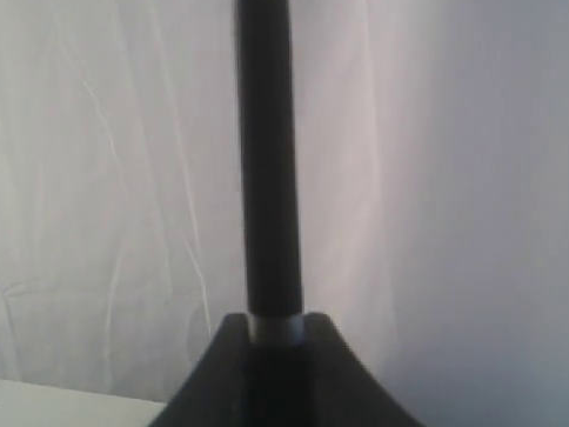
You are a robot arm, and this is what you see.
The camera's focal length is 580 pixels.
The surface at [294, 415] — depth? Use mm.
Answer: 96 mm.
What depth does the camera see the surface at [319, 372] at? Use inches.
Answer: 3.6 in.
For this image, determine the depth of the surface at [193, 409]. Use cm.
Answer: 8.2 cm.
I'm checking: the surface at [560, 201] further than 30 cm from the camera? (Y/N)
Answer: Y.
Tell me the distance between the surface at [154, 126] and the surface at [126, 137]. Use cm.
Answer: 4.2 cm.
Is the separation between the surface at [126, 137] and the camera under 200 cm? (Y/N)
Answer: Y.
